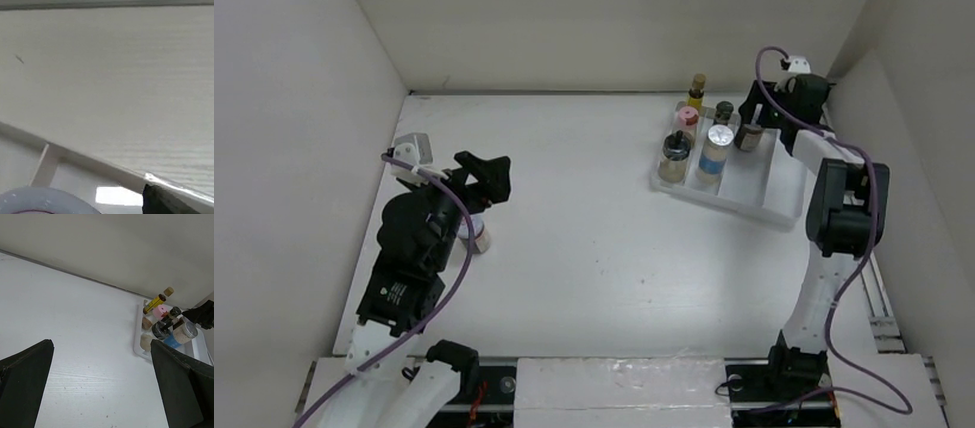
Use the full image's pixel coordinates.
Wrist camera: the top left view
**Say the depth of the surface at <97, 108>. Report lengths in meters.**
Its depth is about 0.254 meters.

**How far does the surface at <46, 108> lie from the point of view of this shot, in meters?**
0.258 meters from the camera.

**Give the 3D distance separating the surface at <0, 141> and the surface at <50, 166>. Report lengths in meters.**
Best guess: 0.040 meters.

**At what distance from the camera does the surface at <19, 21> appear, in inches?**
That's 11.1 inches.

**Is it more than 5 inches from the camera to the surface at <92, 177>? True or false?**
true

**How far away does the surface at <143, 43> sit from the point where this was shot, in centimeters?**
I'd estimate 26.7 centimeters.

